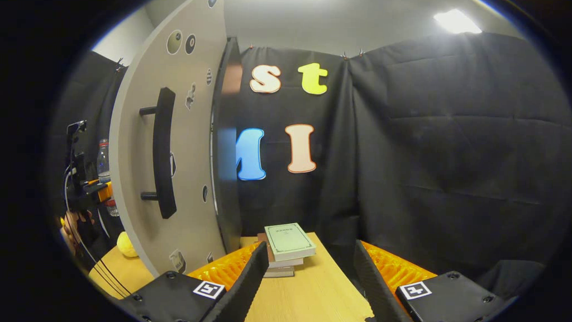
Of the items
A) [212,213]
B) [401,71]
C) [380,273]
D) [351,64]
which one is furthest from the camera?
[351,64]

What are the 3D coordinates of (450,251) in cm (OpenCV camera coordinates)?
(63.0, 40.1, 37.6)

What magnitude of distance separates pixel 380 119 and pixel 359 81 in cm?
32.8

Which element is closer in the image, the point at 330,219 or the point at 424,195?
the point at 424,195

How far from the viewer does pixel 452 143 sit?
0.435 m

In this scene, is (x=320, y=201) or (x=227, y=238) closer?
(x=227, y=238)

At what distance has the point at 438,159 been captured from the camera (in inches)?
19.35

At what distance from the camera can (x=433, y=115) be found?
19.71 inches

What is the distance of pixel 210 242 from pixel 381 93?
977mm

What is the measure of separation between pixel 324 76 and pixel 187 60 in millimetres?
942

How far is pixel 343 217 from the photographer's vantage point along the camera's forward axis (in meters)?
0.944

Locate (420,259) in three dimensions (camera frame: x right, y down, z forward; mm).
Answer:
(568, 486, 491)

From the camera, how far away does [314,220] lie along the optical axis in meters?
0.995

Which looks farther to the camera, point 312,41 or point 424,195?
point 312,41

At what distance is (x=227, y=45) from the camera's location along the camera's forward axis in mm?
410

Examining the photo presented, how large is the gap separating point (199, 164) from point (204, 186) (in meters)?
0.066

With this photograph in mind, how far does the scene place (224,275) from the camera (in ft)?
0.271

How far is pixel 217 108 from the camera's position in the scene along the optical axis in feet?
1.395

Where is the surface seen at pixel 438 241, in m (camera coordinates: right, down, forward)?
(0.596, 0.363, 0.442)

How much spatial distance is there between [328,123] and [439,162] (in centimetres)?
64.9

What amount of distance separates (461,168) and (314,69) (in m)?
0.985

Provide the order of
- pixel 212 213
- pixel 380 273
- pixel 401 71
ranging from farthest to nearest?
pixel 401 71, pixel 212 213, pixel 380 273

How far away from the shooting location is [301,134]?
3.127 feet
